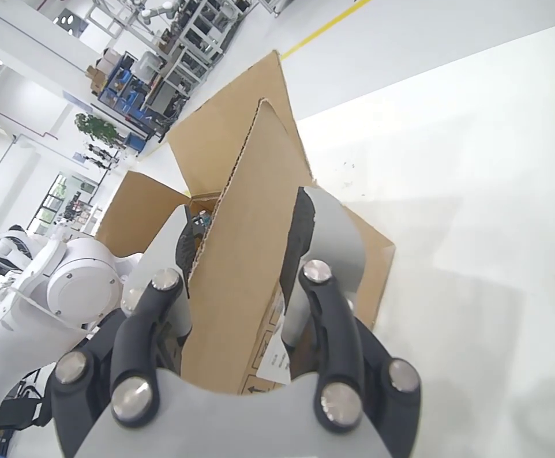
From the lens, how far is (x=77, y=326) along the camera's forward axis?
297mm

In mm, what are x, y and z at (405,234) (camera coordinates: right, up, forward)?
(154, -6, 352)

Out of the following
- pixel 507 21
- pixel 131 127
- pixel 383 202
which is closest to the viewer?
pixel 383 202

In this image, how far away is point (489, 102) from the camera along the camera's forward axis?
0.336 metres

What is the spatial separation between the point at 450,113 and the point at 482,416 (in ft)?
1.106

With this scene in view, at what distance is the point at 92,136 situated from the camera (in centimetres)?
592.5

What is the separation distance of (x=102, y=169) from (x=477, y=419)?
25.940ft

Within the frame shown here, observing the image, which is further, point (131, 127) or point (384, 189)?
point (131, 127)

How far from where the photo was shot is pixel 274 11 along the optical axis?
3.176 m

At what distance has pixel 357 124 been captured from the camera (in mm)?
490

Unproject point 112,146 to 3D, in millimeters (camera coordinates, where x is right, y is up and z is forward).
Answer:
(-3960, 1983, 6107)

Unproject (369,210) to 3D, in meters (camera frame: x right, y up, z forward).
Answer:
(0.128, 0.027, 0.403)

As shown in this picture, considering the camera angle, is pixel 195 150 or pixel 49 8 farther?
pixel 49 8

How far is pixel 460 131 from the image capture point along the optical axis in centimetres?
35.1

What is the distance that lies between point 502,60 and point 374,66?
1403mm

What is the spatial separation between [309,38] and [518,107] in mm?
2483

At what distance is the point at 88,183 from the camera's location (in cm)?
659.1

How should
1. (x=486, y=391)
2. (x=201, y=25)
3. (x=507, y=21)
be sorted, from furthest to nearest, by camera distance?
(x=201, y=25) > (x=507, y=21) > (x=486, y=391)

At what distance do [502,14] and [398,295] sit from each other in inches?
56.40

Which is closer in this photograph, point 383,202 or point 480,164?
point 480,164

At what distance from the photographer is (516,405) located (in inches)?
8.83

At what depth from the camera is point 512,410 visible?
225 millimetres

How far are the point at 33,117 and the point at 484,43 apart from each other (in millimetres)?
8556
